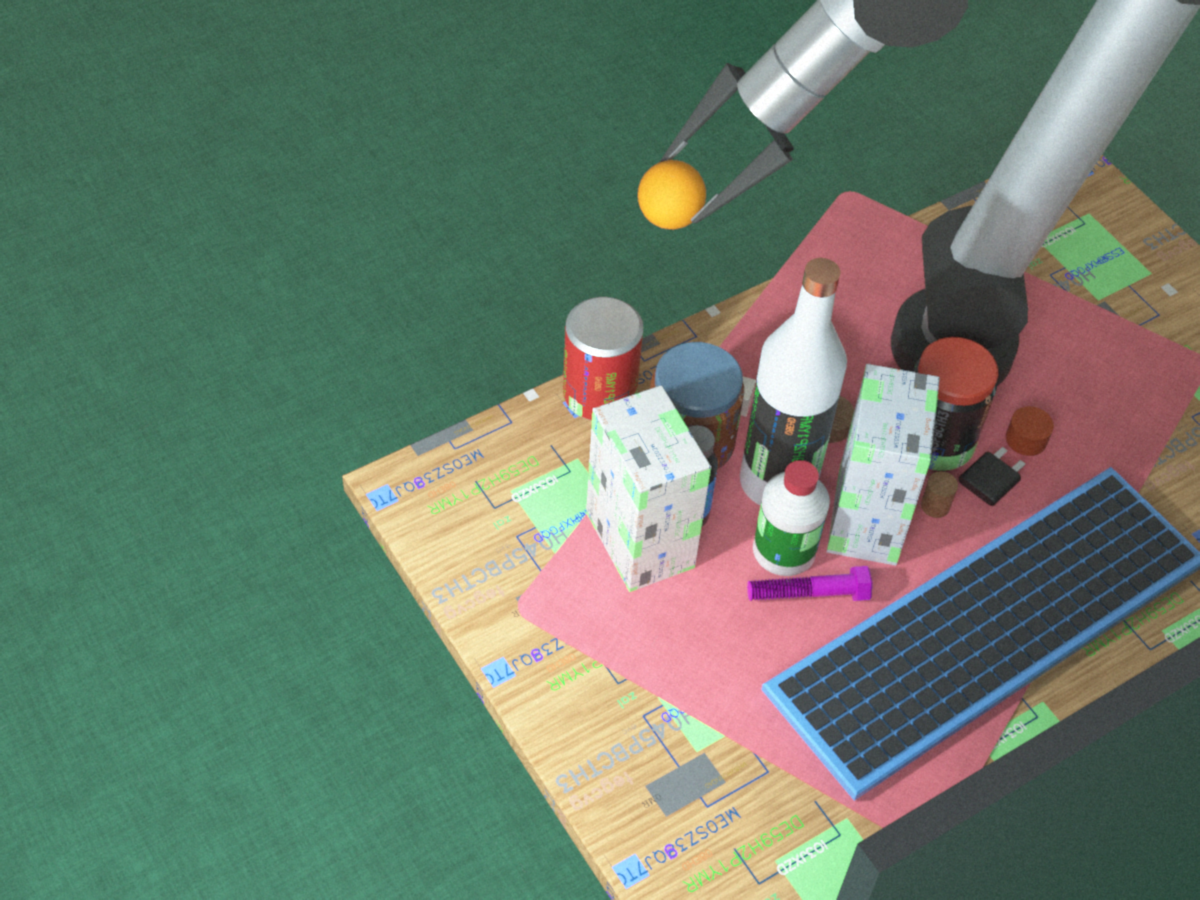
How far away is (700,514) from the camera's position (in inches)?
63.83

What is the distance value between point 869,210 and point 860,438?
1.564ft

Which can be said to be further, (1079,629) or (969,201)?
(969,201)

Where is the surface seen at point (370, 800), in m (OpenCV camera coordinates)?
(-0.287, 0.439, 2.269)

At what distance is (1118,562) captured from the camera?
1700 mm

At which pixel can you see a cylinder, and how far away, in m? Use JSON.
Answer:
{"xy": [939, 494], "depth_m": 1.713}

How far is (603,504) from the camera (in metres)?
1.663

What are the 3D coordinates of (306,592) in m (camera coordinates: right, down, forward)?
(-0.396, 0.192, 2.444)

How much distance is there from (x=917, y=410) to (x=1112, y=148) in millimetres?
1598

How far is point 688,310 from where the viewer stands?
2.768 metres

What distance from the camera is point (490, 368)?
2685mm

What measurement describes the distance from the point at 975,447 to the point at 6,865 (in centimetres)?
127.3

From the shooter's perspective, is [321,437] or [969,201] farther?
[321,437]

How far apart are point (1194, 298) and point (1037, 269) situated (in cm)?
16.7

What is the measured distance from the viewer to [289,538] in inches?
98.16

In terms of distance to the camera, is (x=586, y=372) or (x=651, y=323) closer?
(x=586, y=372)

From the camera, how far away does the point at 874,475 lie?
160.3cm

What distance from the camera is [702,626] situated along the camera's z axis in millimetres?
1659

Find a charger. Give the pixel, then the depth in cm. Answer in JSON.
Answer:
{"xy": [991, 477], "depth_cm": 175.6}
